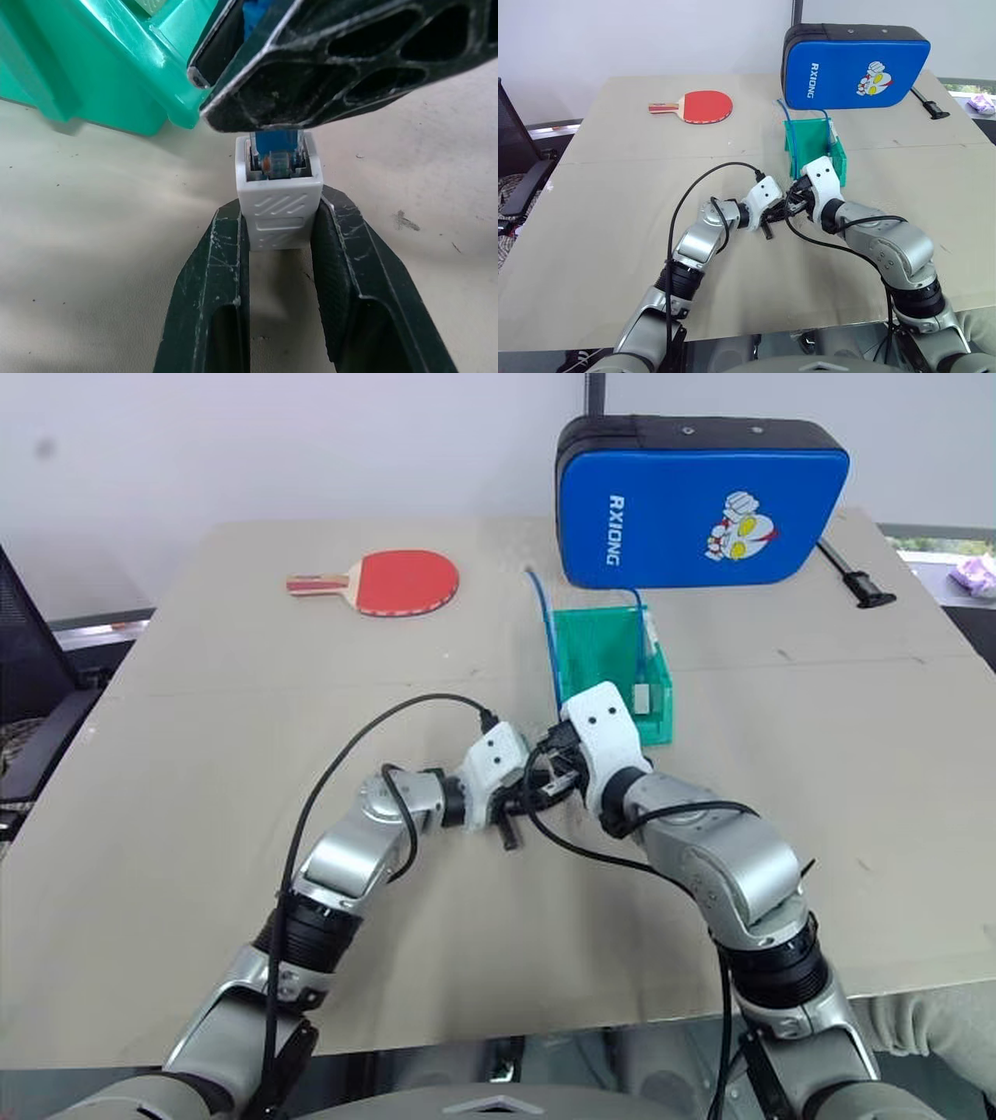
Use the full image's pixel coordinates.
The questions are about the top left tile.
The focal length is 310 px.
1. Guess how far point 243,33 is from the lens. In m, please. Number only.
0.063
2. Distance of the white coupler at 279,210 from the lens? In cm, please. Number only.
8.2
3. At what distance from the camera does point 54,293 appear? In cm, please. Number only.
8.7
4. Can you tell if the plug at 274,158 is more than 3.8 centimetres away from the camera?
yes
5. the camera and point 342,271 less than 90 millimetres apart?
yes
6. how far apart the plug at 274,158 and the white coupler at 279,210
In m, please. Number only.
0.015
